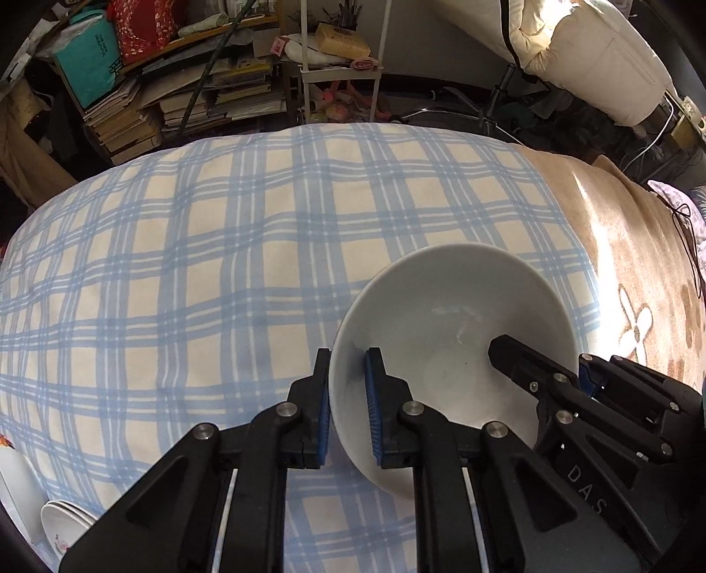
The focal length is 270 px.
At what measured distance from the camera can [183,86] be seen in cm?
51.5

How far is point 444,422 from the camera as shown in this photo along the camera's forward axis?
69 millimetres

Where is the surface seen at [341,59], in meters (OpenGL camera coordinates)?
(-0.018, 0.527, -0.466)

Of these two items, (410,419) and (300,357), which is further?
(300,357)

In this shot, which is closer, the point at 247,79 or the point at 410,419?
the point at 410,419

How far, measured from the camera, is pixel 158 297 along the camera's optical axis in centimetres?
15.2

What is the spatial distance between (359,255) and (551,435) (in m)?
0.14

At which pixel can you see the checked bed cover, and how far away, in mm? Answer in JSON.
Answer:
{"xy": [199, 265], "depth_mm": 159}

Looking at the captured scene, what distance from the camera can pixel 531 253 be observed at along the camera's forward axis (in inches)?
6.78

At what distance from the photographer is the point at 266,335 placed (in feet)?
0.47

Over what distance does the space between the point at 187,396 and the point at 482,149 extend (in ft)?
1.05

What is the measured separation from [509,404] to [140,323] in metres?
0.23

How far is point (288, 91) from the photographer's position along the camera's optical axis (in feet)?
2.18

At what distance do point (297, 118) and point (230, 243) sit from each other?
79.9cm

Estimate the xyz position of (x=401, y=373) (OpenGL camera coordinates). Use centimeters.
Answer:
(2.6, -4.4, -13.2)

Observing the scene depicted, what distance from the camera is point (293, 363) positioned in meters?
0.14

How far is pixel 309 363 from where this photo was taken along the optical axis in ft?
0.47

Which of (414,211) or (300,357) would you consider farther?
(414,211)

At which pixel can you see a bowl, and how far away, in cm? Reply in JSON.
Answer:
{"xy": [450, 318], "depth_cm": 13.4}

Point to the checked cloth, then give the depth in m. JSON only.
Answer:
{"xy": [177, 265], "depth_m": 0.160}
